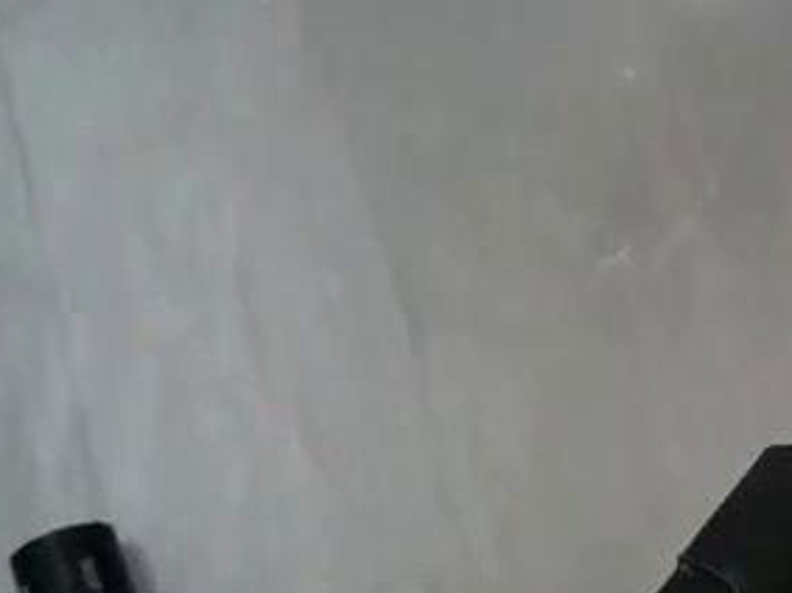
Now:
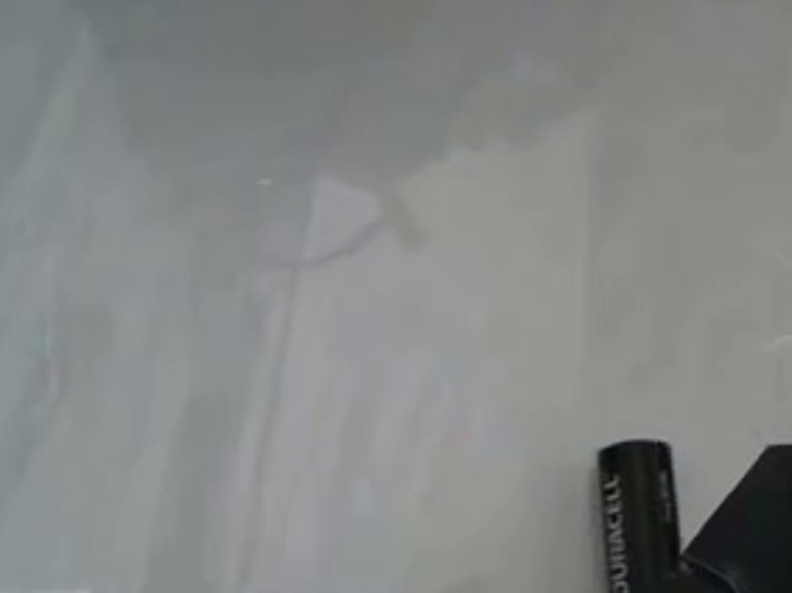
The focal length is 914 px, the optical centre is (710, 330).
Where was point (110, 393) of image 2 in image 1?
out of view
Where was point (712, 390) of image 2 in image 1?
[177, 430]
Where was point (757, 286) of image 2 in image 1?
[211, 293]
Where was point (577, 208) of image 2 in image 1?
out of view
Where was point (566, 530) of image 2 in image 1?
out of view
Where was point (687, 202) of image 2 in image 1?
[101, 226]
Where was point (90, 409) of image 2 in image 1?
out of view
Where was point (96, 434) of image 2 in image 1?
out of view
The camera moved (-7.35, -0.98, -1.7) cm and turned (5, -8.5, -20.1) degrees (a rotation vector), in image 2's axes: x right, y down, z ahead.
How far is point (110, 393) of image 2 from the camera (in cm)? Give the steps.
In image 1: out of view, so can't triangulate
Estimated depth ~ 15.9 cm
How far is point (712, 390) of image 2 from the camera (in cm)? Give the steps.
In image 1: (177, 430)
Lens distortion: small
Corrected for the turn = (177, 430) rotated by (-5, 8.5, 20.1) degrees = (326, 345)
Parallax in x = 326 - 712 = -386 px
Pixels from centre = 326 - 710 = -384 px
Depth = (focal length * move right - pixels from centre * move ahead) / parallax = (914 * (-7.35) - (-384) * (-1.7)) / (-386) = (-6717.9 - 652.8) / (-386) = -7370.7 / (-386) = 19.1 cm
